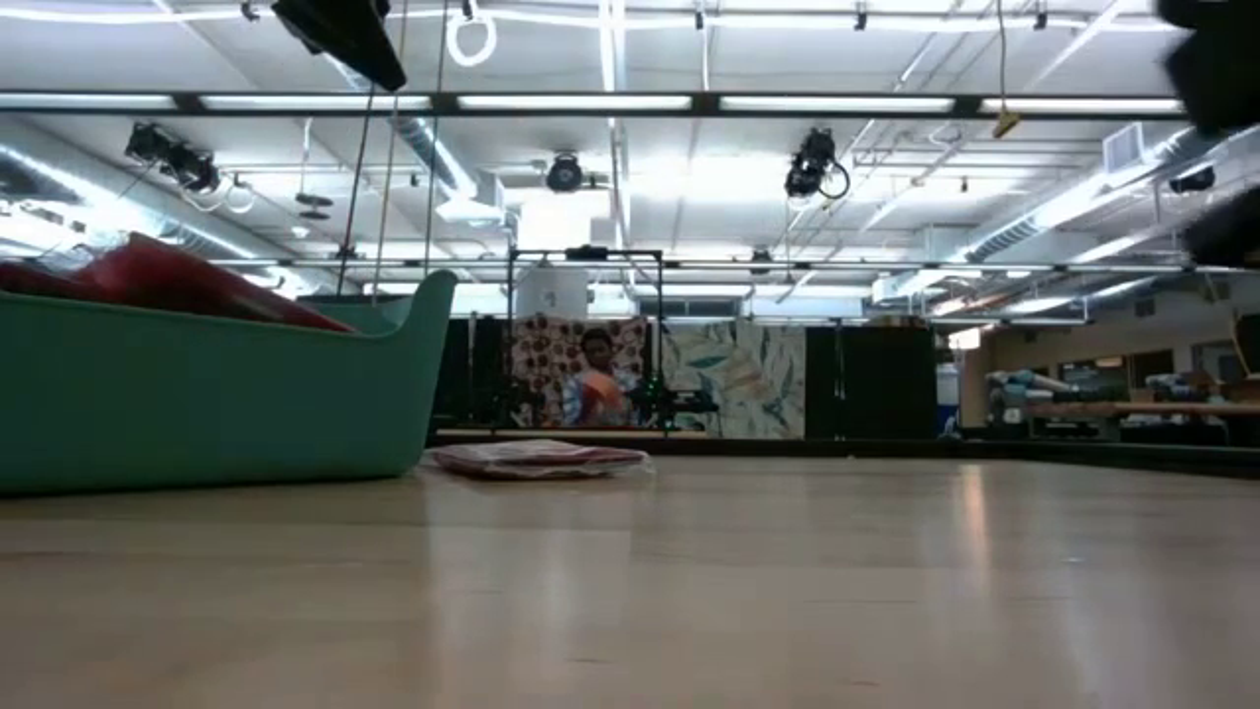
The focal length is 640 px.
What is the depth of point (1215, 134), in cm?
21.3
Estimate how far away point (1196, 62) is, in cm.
20.6
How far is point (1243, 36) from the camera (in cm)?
19.0
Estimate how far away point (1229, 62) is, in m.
0.196
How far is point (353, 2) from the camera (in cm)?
27.4
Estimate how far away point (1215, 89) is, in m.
0.202
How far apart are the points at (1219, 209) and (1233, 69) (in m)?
0.086
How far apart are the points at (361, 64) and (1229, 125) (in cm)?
35.2
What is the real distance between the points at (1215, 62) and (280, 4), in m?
0.385
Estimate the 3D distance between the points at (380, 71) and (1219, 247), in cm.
37.5
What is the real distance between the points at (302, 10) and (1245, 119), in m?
0.391
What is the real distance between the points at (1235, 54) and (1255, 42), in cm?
0.6
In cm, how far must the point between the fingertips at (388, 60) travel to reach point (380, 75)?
1.9
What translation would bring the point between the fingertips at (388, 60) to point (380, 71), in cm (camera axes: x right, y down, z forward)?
-1.0, -0.2, 1.7
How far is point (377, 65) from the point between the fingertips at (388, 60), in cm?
2.1
